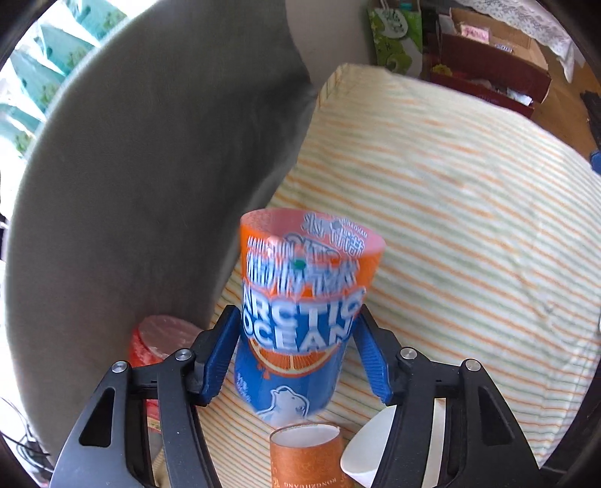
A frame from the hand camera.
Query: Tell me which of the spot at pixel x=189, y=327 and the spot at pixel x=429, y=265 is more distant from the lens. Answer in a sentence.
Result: Between the spot at pixel x=189, y=327 and the spot at pixel x=429, y=265, the more distant from the lens is the spot at pixel x=189, y=327.
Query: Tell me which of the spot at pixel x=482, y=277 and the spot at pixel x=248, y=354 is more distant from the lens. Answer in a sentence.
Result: Between the spot at pixel x=482, y=277 and the spot at pixel x=248, y=354, the more distant from the lens is the spot at pixel x=482, y=277.
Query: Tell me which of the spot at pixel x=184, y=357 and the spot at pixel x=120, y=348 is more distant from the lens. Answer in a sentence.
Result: Between the spot at pixel x=184, y=357 and the spot at pixel x=120, y=348, the more distant from the lens is the spot at pixel x=120, y=348.
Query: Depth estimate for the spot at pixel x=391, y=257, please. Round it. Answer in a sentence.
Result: The camera sees the spot at pixel x=391, y=257 at a depth of 17 centimetres.
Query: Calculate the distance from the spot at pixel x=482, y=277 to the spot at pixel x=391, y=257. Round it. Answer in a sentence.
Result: A straight line from the spot at pixel x=482, y=277 to the spot at pixel x=391, y=257 would be 8 centimetres long.
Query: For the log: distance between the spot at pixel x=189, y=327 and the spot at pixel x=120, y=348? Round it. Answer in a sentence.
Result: In the real scene, the spot at pixel x=189, y=327 and the spot at pixel x=120, y=348 are separated by 8 centimetres, point to point.
